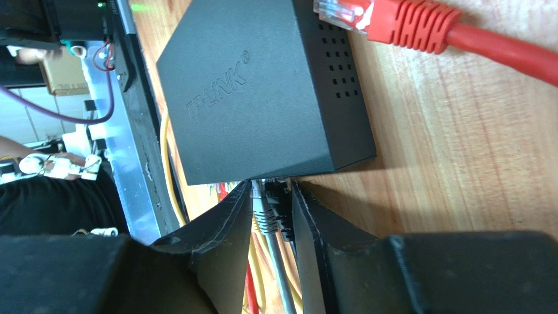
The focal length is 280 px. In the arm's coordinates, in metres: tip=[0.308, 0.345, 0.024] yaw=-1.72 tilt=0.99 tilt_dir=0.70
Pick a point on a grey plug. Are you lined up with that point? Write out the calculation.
Grey plug: at (263, 219)
Going straight down, the gripper lands at: (274, 188)
Gap right in the image ~ 0.004 m
Gap up in the image ~ -0.014 m
Image right, in the arm's axes = (cos(yaw), sin(yaw)) = (cos(-1.72), sin(-1.72)) = (-0.149, -0.989)
Image up, in the arm's axes = (-sin(yaw), cos(yaw)) = (0.989, -0.149)
Move = gap right * image right + gap up * image up = 0.004 * (-0.149, -0.989) + (-0.014) * (0.989, -0.149) = (-0.014, -0.002) m
New position = tip + move = (0.308, 0.345) + (-0.014, -0.002) = (0.294, 0.343) m
Length of the move = sqrt((-0.014)**2 + (-0.002)**2) = 0.014 m
Lined up (within 0.02 m)? 0.014 < 0.02, so yes
